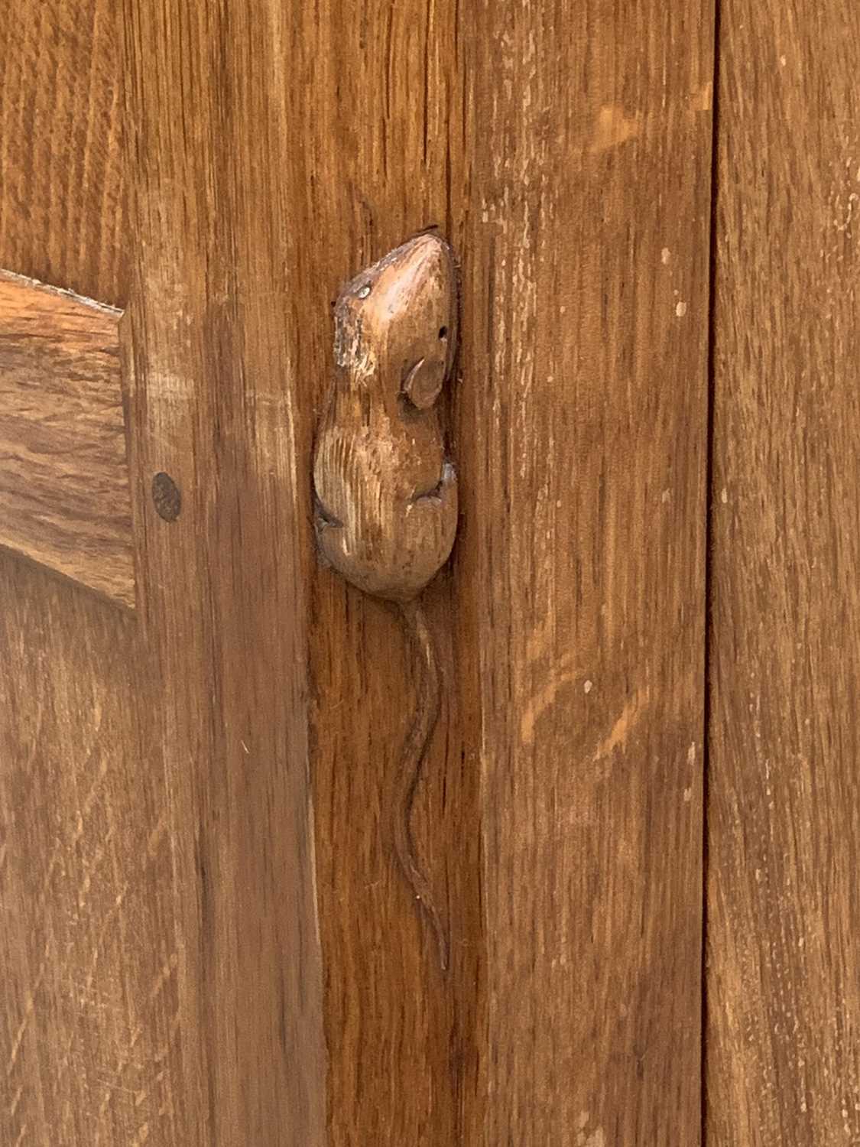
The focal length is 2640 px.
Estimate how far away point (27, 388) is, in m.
0.413
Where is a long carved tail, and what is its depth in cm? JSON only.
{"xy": [415, 768], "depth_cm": 38.6}
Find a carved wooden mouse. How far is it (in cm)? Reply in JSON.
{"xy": [394, 474], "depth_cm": 37.0}
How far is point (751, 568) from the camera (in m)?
0.415
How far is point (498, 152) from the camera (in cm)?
36.5
